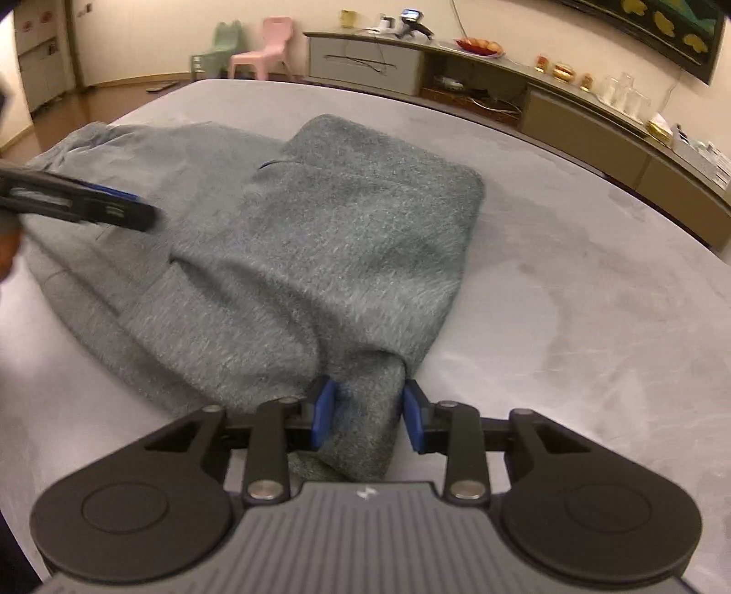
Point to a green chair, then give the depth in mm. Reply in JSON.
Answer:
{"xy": [219, 46], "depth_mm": 1740}

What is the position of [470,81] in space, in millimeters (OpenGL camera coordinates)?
(498, 1143, -1333)

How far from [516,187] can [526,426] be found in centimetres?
30.7

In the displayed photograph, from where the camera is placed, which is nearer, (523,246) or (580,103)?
(523,246)

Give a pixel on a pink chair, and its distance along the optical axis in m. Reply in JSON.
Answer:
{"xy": [269, 46], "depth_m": 1.657}

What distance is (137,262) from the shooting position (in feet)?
0.675

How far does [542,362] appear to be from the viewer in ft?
0.622

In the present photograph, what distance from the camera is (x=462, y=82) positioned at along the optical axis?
1346mm

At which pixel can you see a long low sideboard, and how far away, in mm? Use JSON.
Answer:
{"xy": [502, 77], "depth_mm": 1235}

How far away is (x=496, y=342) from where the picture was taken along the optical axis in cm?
19.6

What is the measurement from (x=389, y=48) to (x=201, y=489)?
65.16 inches

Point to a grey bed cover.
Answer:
(404, 244)

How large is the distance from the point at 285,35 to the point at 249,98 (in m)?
1.873

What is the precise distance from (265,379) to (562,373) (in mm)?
171

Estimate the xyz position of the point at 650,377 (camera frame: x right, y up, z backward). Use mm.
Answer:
(209, -47, -186)

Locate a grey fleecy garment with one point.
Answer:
[357,228]

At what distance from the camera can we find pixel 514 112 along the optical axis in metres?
1.220

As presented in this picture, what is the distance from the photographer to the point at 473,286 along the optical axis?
0.223 metres

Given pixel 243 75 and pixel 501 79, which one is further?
pixel 243 75

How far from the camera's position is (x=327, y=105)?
0.411 m

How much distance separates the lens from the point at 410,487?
0.059 meters

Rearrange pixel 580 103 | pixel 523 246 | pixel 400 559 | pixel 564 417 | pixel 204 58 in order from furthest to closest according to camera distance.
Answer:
pixel 204 58 > pixel 580 103 > pixel 523 246 > pixel 564 417 > pixel 400 559
